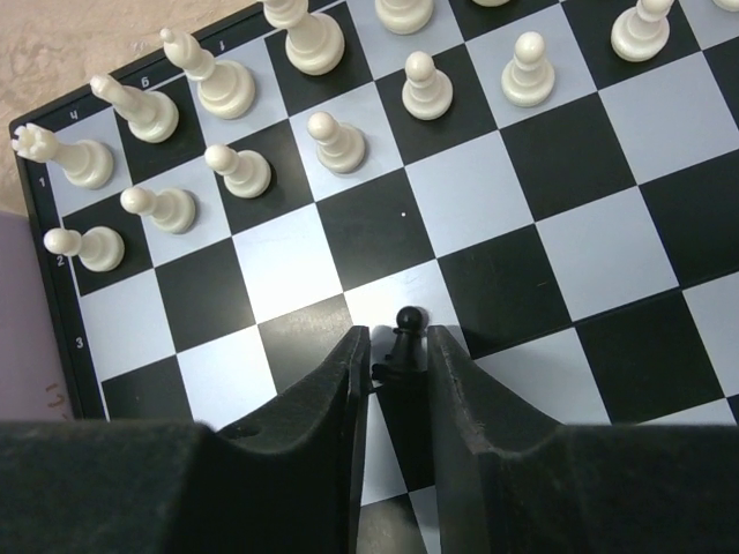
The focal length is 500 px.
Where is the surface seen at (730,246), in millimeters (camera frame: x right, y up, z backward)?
(102, 9, -134)

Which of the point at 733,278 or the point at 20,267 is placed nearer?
the point at 733,278

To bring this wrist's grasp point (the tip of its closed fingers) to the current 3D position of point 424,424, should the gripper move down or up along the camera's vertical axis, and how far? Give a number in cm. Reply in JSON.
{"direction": "down", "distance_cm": 2.7}

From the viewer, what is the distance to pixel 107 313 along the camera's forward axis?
0.602 ft

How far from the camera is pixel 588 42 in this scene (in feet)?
0.490

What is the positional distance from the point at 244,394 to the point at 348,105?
101 mm

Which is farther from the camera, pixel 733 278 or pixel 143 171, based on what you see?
pixel 143 171

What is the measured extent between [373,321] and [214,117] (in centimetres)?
9.2

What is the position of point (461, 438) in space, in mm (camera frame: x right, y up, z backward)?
(13, -23, -70)

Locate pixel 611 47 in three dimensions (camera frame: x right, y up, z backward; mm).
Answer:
(74, 70, -148)

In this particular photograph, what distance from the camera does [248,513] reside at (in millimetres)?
45

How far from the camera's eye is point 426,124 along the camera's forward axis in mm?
160

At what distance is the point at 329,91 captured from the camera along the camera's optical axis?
16.9 cm

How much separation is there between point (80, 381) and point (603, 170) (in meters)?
0.190

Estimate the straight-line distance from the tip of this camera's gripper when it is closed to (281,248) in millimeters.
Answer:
50

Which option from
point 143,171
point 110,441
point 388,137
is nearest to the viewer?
point 110,441

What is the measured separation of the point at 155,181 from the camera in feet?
0.601

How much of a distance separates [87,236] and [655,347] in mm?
185

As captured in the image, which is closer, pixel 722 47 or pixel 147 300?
pixel 722 47

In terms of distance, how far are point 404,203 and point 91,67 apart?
0.504 ft

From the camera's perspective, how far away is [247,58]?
0.178 m

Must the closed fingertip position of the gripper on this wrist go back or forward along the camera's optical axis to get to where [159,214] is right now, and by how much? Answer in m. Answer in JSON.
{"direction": "forward", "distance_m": 0.021}

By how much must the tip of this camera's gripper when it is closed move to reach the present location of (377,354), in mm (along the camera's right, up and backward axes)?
(-6, -6, -5)

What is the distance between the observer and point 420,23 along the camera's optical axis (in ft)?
0.524

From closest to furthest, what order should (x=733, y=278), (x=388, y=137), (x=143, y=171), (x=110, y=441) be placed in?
(x=110, y=441) → (x=733, y=278) → (x=388, y=137) → (x=143, y=171)

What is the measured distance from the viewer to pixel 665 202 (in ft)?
0.458

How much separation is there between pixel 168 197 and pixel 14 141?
0.049 meters
